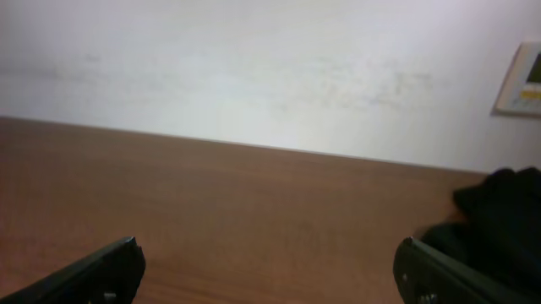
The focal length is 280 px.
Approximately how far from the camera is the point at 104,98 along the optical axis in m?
0.674

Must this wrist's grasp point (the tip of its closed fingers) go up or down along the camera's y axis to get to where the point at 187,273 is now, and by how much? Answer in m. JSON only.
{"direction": "down", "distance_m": 0.106}

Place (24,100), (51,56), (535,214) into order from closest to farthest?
(535,214), (51,56), (24,100)

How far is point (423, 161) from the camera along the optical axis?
0.613 m

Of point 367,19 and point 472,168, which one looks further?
point 472,168

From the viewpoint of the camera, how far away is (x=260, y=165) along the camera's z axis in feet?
1.850

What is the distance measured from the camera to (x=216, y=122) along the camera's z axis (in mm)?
653

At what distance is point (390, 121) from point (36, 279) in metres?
0.628

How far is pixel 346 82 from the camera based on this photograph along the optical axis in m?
0.570

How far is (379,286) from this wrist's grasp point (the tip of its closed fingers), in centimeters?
27.9

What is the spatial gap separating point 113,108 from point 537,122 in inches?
36.86

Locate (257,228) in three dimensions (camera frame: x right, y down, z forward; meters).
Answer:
(-0.015, 0.111, 0.392)

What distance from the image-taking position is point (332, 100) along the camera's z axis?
59.0cm

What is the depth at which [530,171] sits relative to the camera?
41.2 centimetres

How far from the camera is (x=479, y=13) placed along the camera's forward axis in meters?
0.486

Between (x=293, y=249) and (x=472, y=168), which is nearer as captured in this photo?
(x=293, y=249)

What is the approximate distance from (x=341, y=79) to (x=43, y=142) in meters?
0.666

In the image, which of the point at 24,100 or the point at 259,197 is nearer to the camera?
the point at 259,197

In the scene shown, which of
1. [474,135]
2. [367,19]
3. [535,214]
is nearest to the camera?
[535,214]

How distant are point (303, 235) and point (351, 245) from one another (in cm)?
6.6

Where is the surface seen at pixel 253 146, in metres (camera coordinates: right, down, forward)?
(-0.035, -0.010, 0.645)

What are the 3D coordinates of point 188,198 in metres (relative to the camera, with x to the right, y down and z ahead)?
(-0.130, 0.078, 0.447)

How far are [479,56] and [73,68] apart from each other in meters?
0.883

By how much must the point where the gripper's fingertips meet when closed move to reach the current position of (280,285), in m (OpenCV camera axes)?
(0.014, 0.116, 0.212)

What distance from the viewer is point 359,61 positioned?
21.67 inches

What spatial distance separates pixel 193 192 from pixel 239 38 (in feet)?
1.078

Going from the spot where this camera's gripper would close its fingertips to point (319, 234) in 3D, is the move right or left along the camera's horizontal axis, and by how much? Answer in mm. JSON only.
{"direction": "right", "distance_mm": 73}
